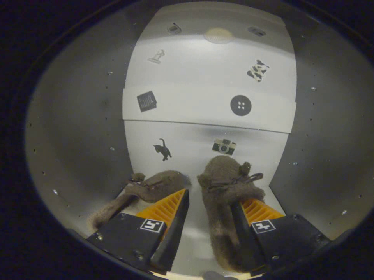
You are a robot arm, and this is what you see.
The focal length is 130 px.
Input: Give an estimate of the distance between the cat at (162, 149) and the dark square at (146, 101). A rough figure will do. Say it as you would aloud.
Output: Eleven centimetres.
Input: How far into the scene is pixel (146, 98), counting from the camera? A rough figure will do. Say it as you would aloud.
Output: Twenty-two centimetres.
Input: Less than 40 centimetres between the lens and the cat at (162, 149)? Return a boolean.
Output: True
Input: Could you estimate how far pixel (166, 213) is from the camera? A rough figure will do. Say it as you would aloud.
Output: Nine centimetres.
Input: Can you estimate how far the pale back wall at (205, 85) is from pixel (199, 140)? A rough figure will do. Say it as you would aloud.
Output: Twelve centimetres.
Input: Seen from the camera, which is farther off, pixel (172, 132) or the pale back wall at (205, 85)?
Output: Pixel (172, 132).
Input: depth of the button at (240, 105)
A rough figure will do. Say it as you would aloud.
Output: Twenty centimetres.
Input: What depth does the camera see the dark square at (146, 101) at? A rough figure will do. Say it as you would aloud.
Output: Twenty-two centimetres.
